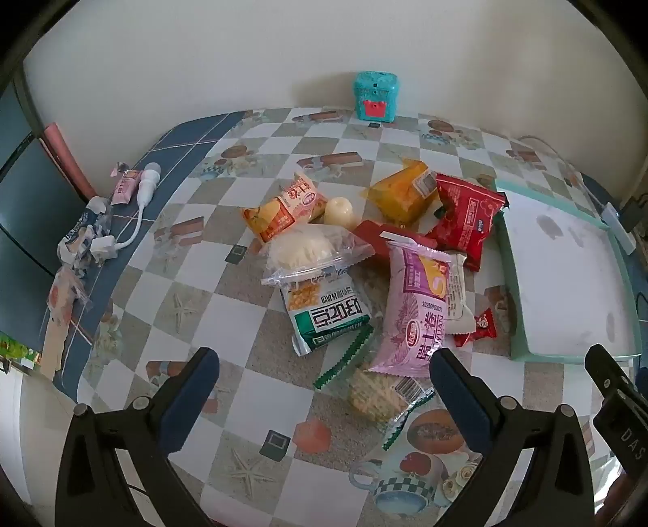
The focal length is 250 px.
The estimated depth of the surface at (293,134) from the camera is 0.393 meters.
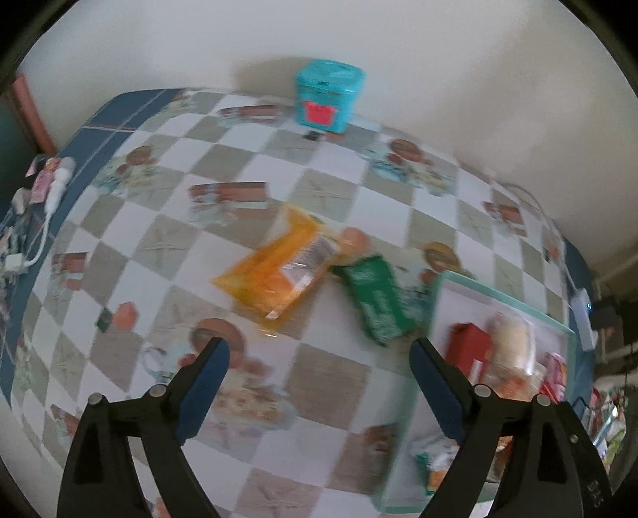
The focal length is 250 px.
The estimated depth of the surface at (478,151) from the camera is 0.296 meters.
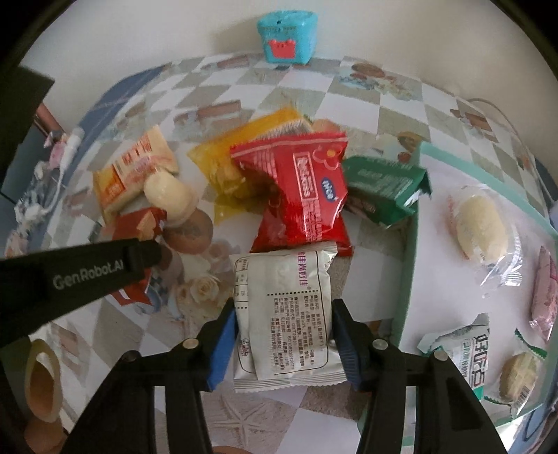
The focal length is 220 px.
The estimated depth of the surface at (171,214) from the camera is 0.158 meters.
